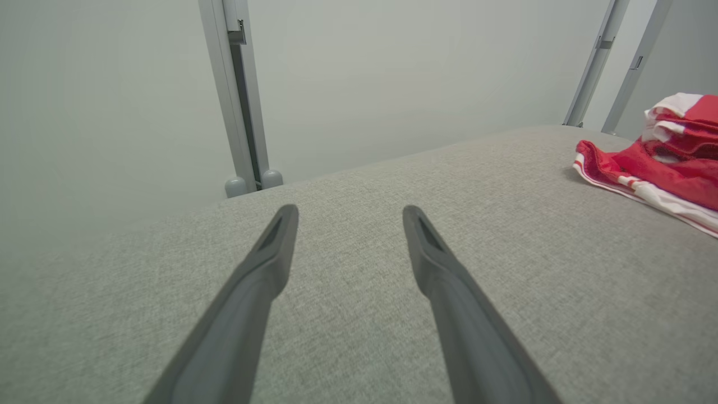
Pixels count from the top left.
The garment is how far from the camera? Report lengths in cm. Just the number.
Answer: 24.1
Check whether the camera can see a grey post. Reply YES or NO.
Answer: YES
